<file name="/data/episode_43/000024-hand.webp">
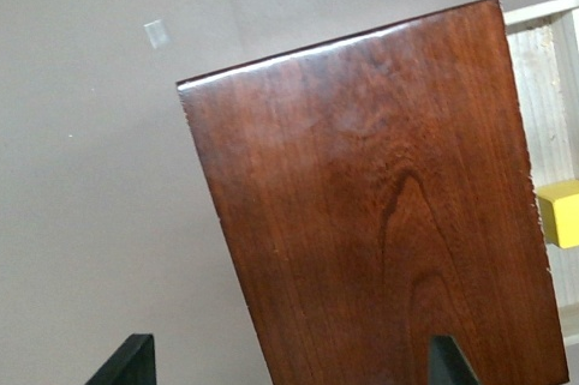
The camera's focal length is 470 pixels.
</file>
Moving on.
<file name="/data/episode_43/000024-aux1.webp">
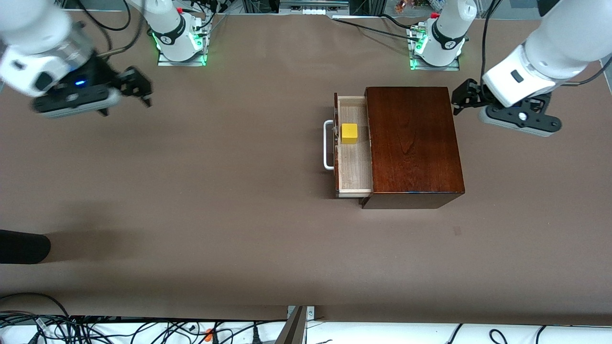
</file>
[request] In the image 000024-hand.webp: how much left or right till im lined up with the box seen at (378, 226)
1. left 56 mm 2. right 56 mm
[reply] 2
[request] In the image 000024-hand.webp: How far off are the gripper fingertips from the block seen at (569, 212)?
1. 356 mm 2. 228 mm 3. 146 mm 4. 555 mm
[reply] 1
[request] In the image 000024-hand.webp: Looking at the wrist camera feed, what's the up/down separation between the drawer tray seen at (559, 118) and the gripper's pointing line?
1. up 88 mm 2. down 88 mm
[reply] 1
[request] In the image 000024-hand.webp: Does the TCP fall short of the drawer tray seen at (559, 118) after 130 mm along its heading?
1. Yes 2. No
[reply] 1
